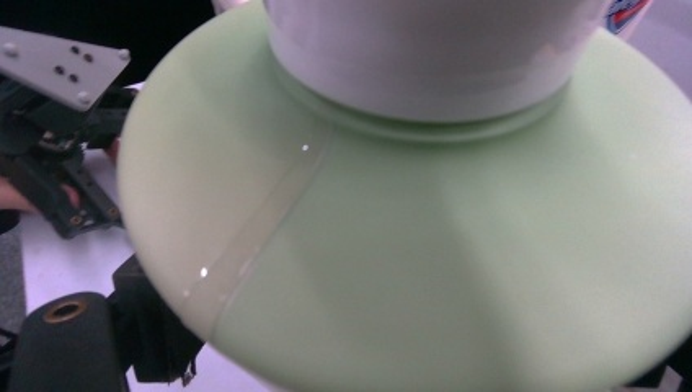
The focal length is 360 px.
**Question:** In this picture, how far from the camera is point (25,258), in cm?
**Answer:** ~27.4 centimetres.

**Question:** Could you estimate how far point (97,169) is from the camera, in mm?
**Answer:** ~316 millimetres.

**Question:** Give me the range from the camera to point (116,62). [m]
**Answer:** ~0.235 metres.

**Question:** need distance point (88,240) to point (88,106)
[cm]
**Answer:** ~11.7 centimetres.

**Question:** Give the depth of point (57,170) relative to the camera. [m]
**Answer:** ~0.234 metres.

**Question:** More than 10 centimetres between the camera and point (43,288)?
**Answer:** Yes.

